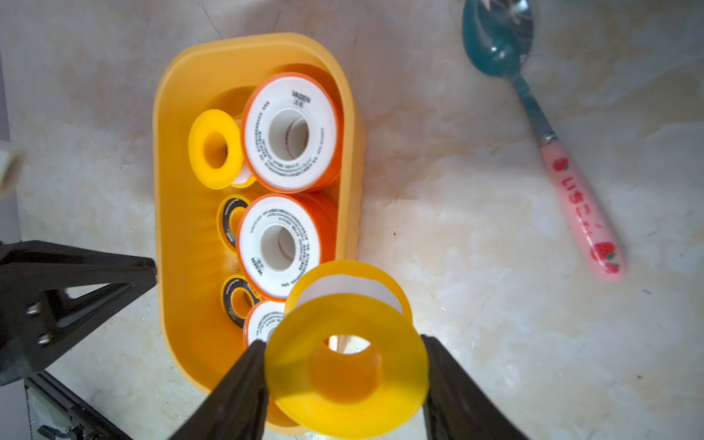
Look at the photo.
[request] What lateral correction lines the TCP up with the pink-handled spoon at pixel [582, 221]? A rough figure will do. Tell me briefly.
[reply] Should be 14 centimetres right.
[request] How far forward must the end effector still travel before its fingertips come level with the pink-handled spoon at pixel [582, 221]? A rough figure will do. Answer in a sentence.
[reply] That'd be 7 centimetres.
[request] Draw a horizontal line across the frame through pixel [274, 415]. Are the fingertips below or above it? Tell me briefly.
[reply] The fingertips appear above pixel [274, 415] in the frame.
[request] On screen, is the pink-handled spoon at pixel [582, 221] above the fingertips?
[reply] Yes.
